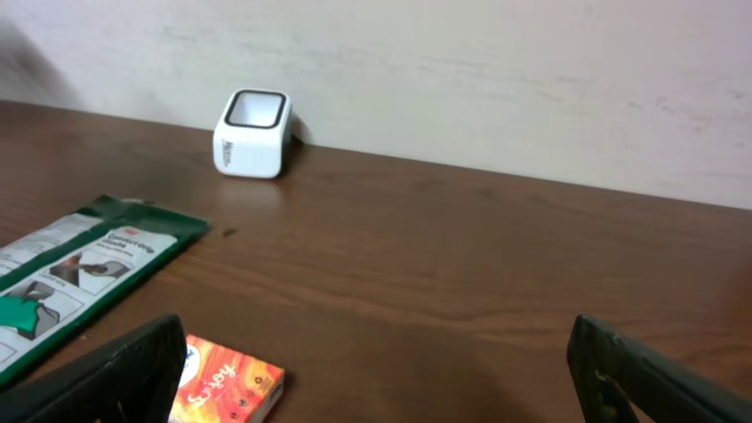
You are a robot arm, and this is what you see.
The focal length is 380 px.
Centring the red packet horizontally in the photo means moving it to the right.
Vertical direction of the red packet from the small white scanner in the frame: down
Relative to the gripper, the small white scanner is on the left.
